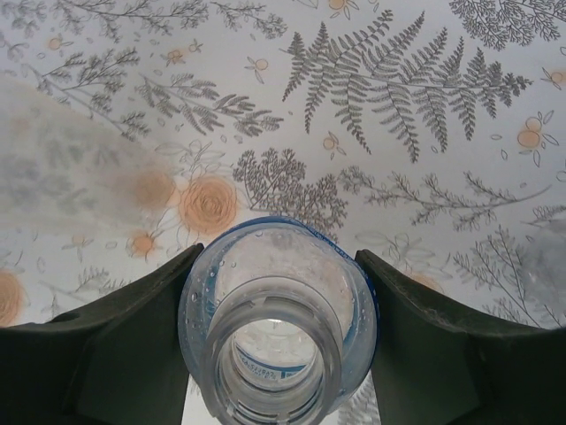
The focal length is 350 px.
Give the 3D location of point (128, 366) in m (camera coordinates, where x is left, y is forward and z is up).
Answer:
(0.034, 0.074, -0.033)

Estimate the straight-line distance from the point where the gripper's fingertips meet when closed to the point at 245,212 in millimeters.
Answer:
90

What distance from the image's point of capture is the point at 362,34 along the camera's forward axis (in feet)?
0.773

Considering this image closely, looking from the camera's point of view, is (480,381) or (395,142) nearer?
(480,381)

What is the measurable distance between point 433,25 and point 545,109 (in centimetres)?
9.0

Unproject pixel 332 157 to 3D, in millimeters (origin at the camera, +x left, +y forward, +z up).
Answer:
(-32, 231, 36)

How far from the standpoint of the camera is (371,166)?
228 mm

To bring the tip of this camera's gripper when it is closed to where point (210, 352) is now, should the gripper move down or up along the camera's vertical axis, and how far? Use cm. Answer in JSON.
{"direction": "down", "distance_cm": 2.0}

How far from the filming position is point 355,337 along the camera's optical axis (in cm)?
10.5

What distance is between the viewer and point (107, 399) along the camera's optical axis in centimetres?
6.8

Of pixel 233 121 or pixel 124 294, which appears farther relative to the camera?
pixel 233 121

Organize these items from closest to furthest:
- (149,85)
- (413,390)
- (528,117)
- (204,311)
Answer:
(413,390) < (204,311) < (528,117) < (149,85)

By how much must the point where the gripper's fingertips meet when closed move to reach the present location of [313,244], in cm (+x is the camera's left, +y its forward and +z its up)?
(-1.1, -4.0, 0.9)

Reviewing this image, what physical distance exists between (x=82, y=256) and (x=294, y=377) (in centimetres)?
20.5

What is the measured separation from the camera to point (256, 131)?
238mm

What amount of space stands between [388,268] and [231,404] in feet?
0.209

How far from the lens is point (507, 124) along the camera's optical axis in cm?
22.1

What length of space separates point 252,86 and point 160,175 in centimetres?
8.9

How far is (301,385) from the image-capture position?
10.0cm

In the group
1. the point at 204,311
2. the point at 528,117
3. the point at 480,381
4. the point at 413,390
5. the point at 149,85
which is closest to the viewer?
the point at 480,381

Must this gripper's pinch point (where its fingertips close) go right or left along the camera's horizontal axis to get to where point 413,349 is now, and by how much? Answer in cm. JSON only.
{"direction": "right", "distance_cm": 3.2}

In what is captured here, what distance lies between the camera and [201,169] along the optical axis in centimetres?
24.0

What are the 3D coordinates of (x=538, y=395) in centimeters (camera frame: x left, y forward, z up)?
(-3.5, 4.7, -2.5)

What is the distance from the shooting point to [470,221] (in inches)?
8.58

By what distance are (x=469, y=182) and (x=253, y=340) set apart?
18.0 centimetres

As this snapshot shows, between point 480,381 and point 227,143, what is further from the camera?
point 227,143

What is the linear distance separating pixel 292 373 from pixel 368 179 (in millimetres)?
152
